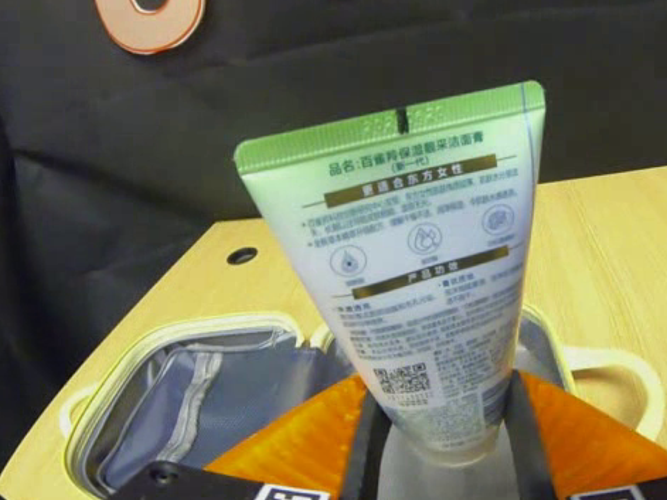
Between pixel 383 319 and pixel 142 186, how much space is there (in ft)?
3.025

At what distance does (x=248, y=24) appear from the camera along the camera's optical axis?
0.606 metres

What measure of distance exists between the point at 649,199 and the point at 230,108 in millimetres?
704

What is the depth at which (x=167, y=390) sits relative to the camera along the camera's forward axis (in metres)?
0.482

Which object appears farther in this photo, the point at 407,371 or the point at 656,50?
the point at 656,50

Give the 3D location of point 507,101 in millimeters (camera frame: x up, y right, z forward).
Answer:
(26, 27, 63)

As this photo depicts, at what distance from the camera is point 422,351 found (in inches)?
3.82

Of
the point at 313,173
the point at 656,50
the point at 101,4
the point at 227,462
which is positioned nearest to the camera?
the point at 313,173

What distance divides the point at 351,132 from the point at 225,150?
773 millimetres

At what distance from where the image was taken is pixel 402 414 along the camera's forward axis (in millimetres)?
123

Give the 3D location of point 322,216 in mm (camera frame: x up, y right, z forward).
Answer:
(6, -2, 73)

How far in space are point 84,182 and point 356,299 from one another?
38.85 inches

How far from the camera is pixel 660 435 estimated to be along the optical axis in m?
0.289

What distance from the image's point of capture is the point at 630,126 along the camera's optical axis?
56.5 cm

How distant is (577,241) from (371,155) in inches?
22.86

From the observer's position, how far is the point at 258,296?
2.206 feet

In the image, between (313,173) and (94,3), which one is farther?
(94,3)

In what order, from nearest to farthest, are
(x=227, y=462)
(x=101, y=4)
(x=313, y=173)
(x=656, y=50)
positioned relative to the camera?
(x=313, y=173), (x=227, y=462), (x=656, y=50), (x=101, y=4)

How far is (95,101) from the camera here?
0.777m

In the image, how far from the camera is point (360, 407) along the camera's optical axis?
12.8 centimetres

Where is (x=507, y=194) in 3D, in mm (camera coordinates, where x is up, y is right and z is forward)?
(10, 30, 72)

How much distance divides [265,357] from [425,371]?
0.402 meters

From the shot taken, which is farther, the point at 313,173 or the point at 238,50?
the point at 238,50
